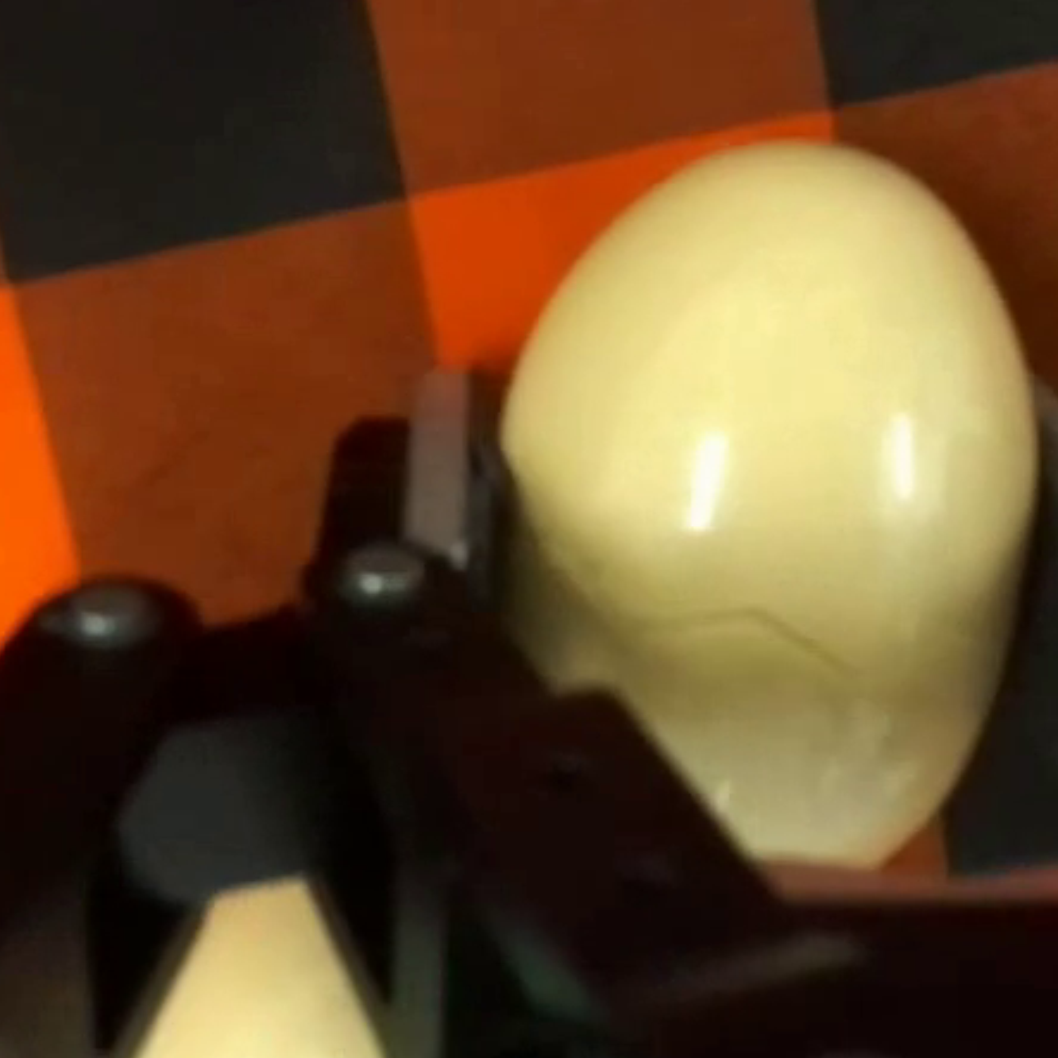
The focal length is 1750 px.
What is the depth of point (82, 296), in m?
0.170
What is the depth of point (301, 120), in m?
0.165
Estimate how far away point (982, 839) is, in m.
0.173
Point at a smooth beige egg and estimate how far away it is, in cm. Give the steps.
Location: (773, 382)
Edge pixels: (520, 502), (1032, 502)
Size in pixels = 1032 - 520 = 512 px
Real size: about 4.2 cm
Distance from the camera = focal length * real size / size in pixels = 1750 * 4.2 / 512 = 14.4 cm
